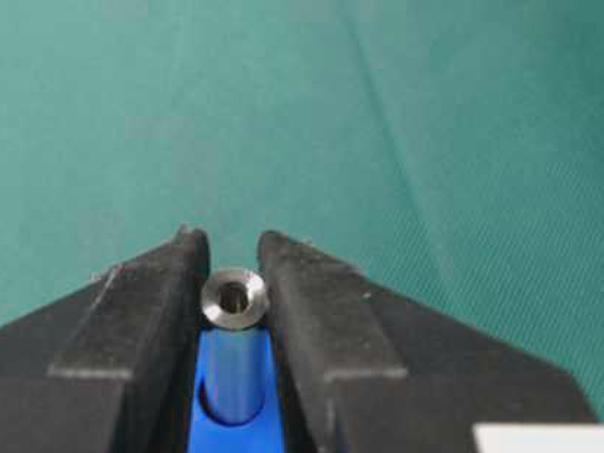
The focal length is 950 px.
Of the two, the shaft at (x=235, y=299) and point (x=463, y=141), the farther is point (x=463, y=141).
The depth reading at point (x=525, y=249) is 10.7 inches.
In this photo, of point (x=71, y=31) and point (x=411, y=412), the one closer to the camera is point (x=411, y=412).
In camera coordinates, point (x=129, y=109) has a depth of 11.0 inches.
